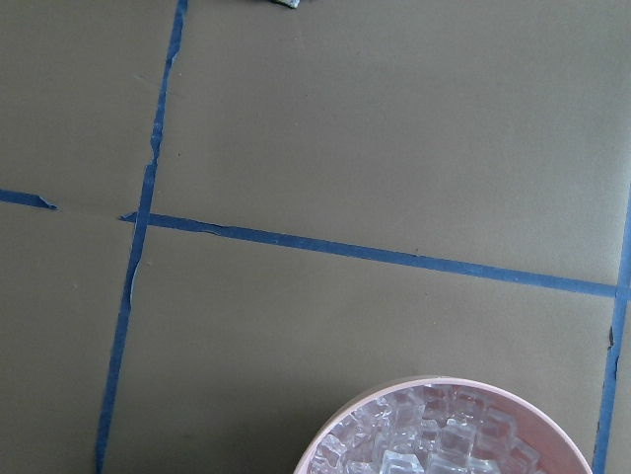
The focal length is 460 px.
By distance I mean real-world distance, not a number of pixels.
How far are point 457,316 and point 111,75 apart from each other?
14.09 inches

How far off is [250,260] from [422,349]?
160 mm

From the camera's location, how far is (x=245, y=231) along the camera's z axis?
0.384m

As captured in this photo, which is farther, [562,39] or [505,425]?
[562,39]

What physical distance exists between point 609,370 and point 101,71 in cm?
49.7

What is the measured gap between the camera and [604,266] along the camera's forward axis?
378 millimetres

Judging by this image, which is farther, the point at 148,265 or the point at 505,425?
the point at 148,265

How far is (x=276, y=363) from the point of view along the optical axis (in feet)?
1.243

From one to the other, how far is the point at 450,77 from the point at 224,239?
23.5 centimetres

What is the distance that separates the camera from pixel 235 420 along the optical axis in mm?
377

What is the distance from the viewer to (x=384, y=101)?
1.270 ft

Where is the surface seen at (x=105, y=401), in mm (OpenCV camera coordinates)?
(-176, 138, 379)

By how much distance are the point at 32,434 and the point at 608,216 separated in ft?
1.690

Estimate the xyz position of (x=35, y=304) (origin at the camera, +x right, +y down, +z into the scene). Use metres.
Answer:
(-0.237, 0.058, 0.384)

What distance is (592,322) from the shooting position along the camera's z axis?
1.234ft

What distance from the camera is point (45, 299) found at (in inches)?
15.11

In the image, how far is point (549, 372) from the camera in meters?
0.375

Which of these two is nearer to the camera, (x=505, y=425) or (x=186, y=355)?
(x=505, y=425)

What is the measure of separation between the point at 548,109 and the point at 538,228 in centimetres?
10.1

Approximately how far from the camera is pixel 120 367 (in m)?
0.381

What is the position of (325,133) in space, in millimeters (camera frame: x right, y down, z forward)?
(8, -86, 387)
